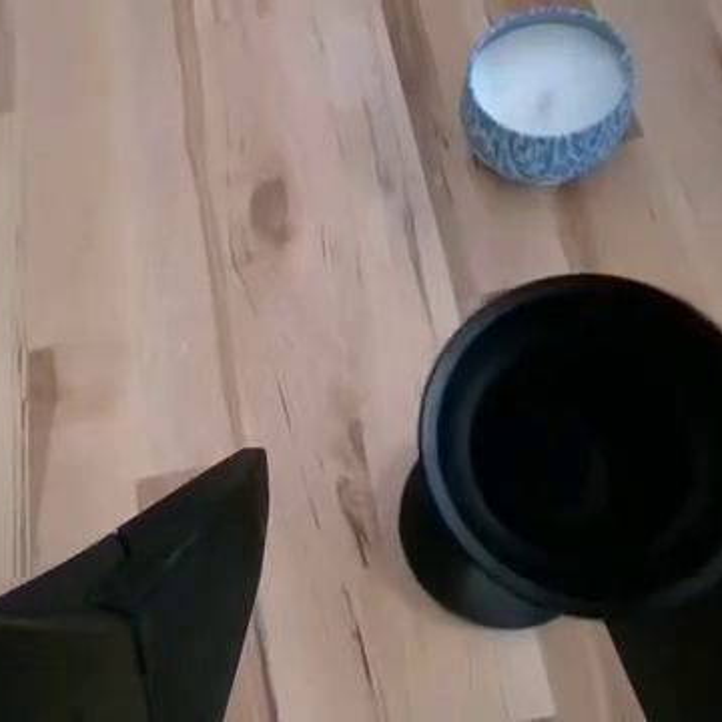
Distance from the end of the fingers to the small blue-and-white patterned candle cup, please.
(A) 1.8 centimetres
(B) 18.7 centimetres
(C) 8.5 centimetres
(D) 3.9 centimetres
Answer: B
